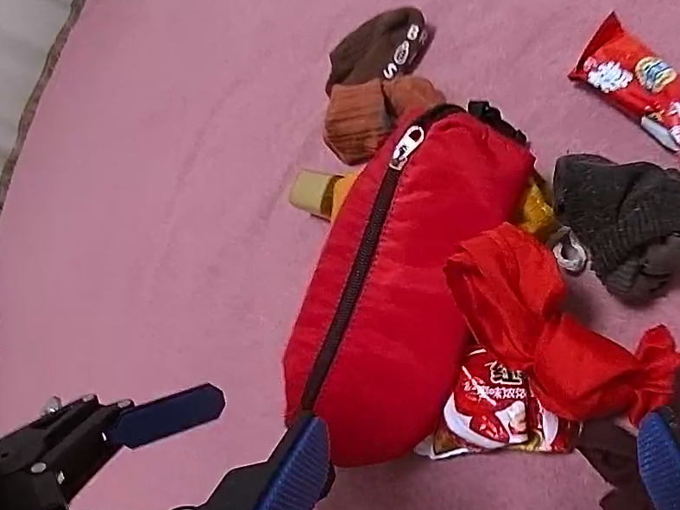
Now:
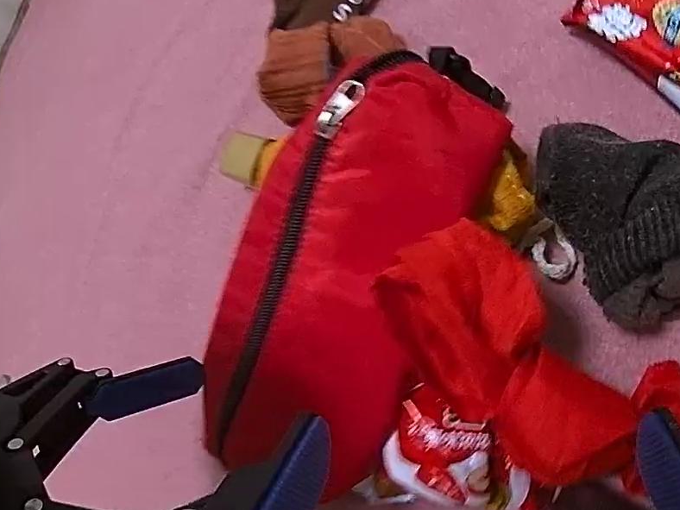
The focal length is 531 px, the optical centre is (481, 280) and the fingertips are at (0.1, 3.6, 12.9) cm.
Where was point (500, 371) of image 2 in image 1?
[534, 326]
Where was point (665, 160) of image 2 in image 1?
[645, 175]
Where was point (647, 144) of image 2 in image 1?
[632, 165]
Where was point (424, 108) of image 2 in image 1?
[470, 146]
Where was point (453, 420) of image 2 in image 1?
[498, 377]
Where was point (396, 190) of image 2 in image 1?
[452, 205]
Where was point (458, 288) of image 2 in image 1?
[504, 266]
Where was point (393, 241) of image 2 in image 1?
[451, 242]
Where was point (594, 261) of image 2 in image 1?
[597, 249]
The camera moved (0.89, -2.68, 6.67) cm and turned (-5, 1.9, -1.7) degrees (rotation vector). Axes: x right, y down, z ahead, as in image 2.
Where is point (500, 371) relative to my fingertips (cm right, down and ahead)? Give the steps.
In image 1: (534, 326)
Lens distortion: small
With the camera's turn undone = (534, 326) rotated by (5, -1.9, 1.7) degrees = (515, 281)
Shift in y = 281 − 371 = -90 px
Pixels from centre = 281 − 280 = 1 px
Depth = (focal length × move down − pixels from centre × move ahead) / shift = (531 × (-2.68) − 1 × 6.67) / (-90) = (-1423.08 − 6.67) / (-90) = -1429.75 / (-90) = 15.9 cm
Right of the camera = (x − centre x) × depth / focal length = (500 − 481) × 15.9 / 531 = 0.6 cm
Down from the camera = (y − centre y) × depth / focal length = (371 − 280) × 15.9 / 531 = 2.7 cm
Offset = (right, down, depth) − fingertips = (0.6, 2.7, 15.9) − (0.1, 3.6, 12.9) = (0.5, -0.9, 3.0) cm
Would the fingertips close on that exact spot? no
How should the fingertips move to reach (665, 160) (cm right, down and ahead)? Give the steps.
In image 1: (645, 175)
Lens distortion: small
With the camera's turn undone = (645, 175) rotated by (5, -1.9, 1.7) degrees = (633, 132)
Shift in x = 633 − 665 = -32 px
Pixels from centre = 633 − 481 = 152 px
Depth = (focal length × move right − pixels from centre × move ahead) / shift = (531 × 0.89 − 152 × 6.67) / (-32) = (472.59 − 1013.84) / (-32) = -541.25 / (-32) = 16.9 cm
Right of the camera ≈ 6.2 cm
Down from the camera ≈ -4.1 cm
Offset = (right, down, depth) − fingertips = (6.2, -4.1, 16.9) − (0.1, 3.6, 12.9) = (6.1, -7.7, 4.0) cm
Would the fingertips close on that exact spot? no
